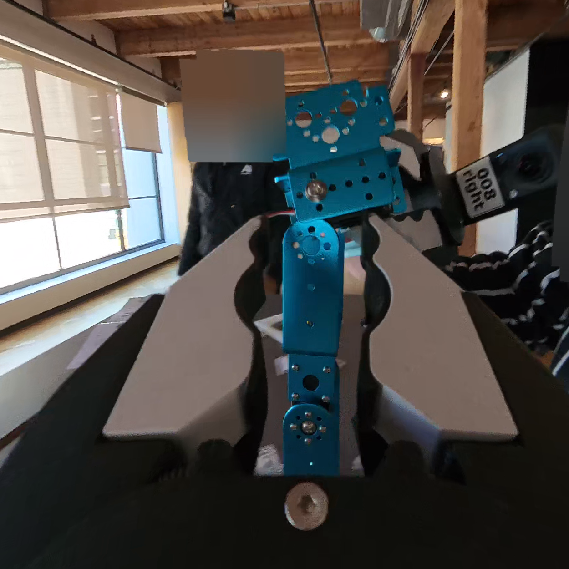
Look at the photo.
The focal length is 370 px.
> From where the camera sits, does the spot at [225, 301] lie nearer than the spot at [38, 236]? Yes or no?
yes
> From where the camera sits, does the spot at [446, 424] lie nearer than the spot at [299, 328]? Yes or no?
yes
> From where the camera sits, does the spot at [6, 311] lie nearer than the spot at [205, 419]? Yes or no?
no
> In this picture, how far from the camera is the spot at [538, 398]? Answer in cm.
6.6 cm
> Length of the straight line joining the spot at [38, 236] and the spot at [225, 301]? Answer in cm.
518.9 cm
> Please estimate how far the spot at [205, 419] lies from the spot at [6, 311]. Answer in cm.
455.5 cm
> Not the pixel distance, the real one: how far is the spot at [538, 398] from the spot at [299, 328]? Answer in cm.
9.7 cm
